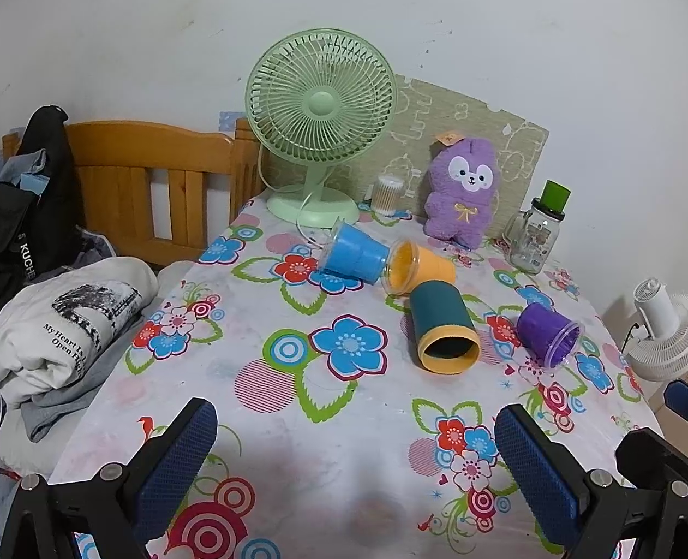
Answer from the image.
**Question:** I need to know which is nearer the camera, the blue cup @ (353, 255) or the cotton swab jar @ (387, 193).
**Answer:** The blue cup.

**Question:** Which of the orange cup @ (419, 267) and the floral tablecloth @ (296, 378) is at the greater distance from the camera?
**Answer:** The orange cup.

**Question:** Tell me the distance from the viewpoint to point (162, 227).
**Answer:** 0.775 m.

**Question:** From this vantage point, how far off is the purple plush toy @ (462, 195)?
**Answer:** 0.590 m.

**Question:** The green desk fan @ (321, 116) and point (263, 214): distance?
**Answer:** 0.220 m.

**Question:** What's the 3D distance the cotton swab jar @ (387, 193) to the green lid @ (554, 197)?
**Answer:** 0.332 m.

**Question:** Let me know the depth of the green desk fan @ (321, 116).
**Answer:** 0.430 m.

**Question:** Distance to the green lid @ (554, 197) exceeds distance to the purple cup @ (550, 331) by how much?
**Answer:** 0.170 m.

